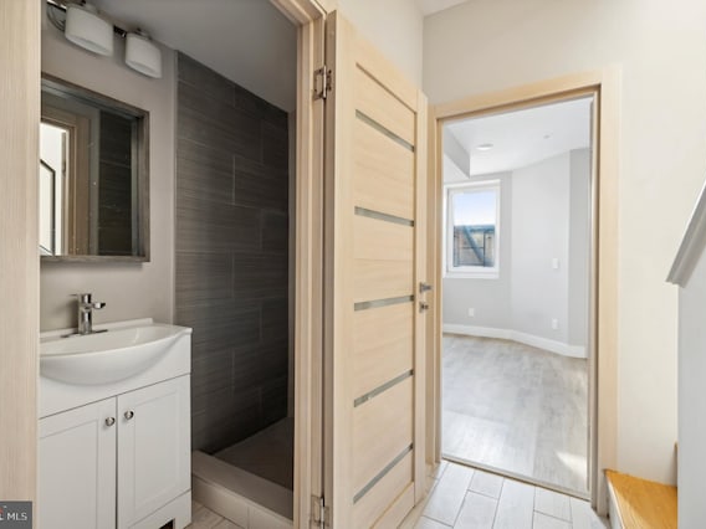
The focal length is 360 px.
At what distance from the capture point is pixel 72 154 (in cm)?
159

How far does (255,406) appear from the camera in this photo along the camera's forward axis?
246cm

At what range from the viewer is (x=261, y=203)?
252 centimetres

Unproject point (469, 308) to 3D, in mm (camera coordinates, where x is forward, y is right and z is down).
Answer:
(5877, 1847, 705)

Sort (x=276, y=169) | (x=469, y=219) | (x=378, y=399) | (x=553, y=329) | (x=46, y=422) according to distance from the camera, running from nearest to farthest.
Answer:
(x=46, y=422) < (x=378, y=399) < (x=276, y=169) < (x=553, y=329) < (x=469, y=219)

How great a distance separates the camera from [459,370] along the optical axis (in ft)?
13.2

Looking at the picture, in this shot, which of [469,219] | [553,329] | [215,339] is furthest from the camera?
[469,219]

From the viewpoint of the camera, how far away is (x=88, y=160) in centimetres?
164

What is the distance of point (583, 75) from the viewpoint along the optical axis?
70.0 inches

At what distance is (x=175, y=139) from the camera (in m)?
1.98

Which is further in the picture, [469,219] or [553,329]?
[469,219]

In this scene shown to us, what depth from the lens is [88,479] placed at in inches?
49.9

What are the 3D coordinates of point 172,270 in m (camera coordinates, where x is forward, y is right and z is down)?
(1.97, -0.99, 0.03)

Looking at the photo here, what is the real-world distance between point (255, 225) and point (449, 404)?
2.13 metres

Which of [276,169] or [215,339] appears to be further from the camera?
[276,169]

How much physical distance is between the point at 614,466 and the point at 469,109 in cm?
190

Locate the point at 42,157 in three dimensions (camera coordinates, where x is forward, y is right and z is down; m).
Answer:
(1.51, -1.31, -0.45)

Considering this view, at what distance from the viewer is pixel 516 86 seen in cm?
193

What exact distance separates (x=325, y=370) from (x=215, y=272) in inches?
47.8

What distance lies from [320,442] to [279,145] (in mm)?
2075

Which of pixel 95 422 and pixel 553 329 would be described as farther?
pixel 553 329

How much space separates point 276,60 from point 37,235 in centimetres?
186

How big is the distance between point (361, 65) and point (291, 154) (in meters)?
1.45
